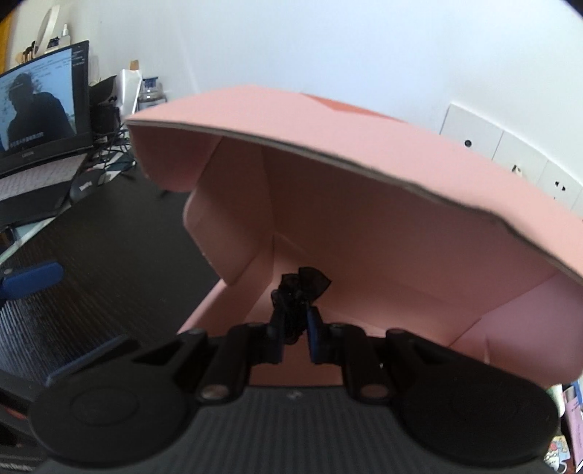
Prompt: Tell me the distance from the viewpoint to the open pink box at pixel column 364, row 226. In centimetres, please. Tell me briefly.
Response: I'd say 13.7 cm.

Prompt: how far between the open pink box at pixel column 364, row 226 and the spot at column 223, row 176
In centimetres, please. Tell me briefly.
Response: Somewhere around 7.6 cm.

Prompt: If you measured from the camera, would the spot at column 223, row 176 or the spot at column 277, row 370 be closer? Tell me briefly.
Response: The spot at column 223, row 176 is nearer the lens.

Prompt: Estimate the camera's range to the spot at column 273, row 231. In centimetres, please. Tell me briefly.
Response: Close to 17.4 cm.

Prompt: Camera-to-spot at column 264, row 228 range, in centimetres? Tell me briefly.
Response: It's roughly 16.0 cm from the lens.

